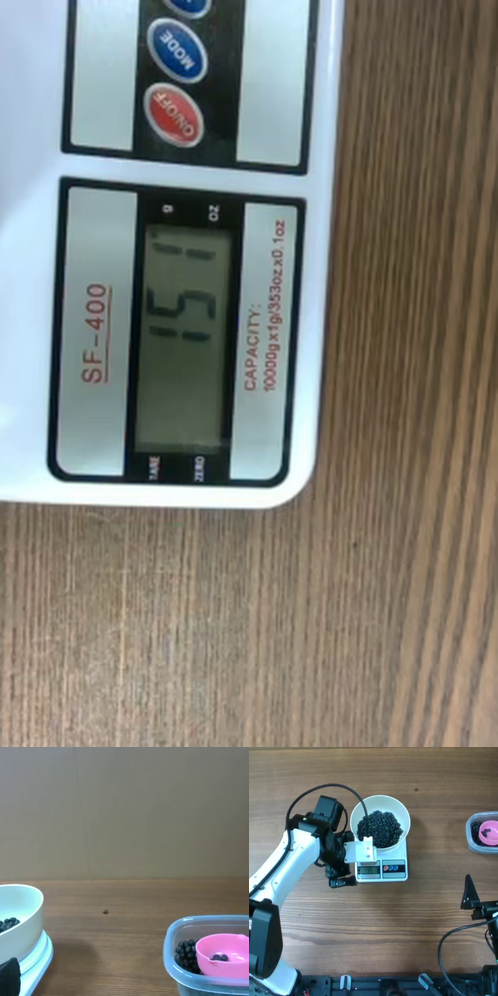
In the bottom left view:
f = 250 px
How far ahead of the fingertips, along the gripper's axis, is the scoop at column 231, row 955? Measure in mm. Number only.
171

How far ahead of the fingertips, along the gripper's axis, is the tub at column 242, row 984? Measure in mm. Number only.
98

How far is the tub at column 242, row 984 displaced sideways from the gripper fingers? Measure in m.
right: 0.094

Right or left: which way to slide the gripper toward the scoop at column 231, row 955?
right

